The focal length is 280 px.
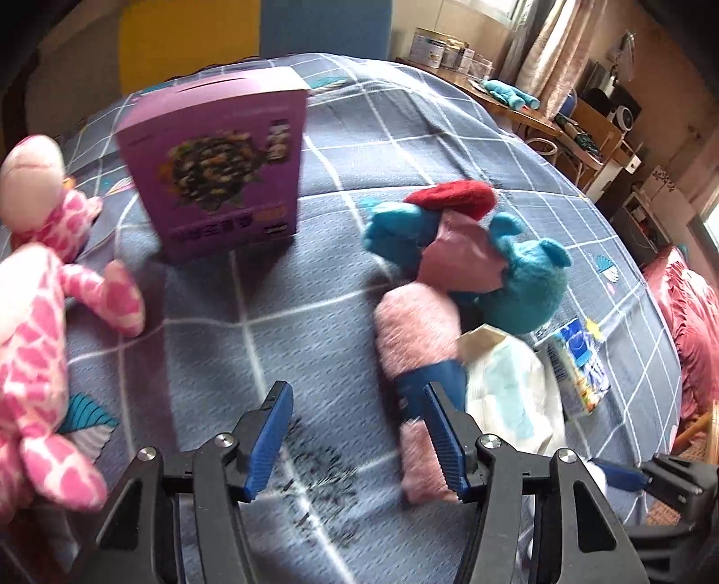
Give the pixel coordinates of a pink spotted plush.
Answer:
(41, 324)

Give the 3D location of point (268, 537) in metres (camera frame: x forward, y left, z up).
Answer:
(0.097, 0.043, -0.111)

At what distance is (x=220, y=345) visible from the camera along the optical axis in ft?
0.479

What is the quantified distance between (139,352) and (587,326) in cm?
39.7

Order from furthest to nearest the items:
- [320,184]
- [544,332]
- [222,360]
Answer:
[320,184]
[544,332]
[222,360]

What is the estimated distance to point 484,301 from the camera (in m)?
0.182

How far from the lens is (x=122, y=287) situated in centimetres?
12.1

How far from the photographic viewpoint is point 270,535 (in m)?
0.099

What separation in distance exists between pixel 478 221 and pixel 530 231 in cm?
16.9

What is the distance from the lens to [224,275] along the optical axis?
177 millimetres

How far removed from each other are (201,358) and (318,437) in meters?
0.079

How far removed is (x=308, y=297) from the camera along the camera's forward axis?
0.182m

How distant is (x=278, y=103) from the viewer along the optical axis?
0.341 feet

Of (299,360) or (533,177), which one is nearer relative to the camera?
(299,360)

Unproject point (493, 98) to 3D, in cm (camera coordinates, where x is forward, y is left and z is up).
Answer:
(58.4, -42.4, 67.1)

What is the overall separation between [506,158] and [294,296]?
0.392 m

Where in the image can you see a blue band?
(413,382)

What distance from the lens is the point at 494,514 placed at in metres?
0.045

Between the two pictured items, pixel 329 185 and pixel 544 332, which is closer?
pixel 544 332

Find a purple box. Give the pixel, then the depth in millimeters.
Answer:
(216, 166), 121 millimeters
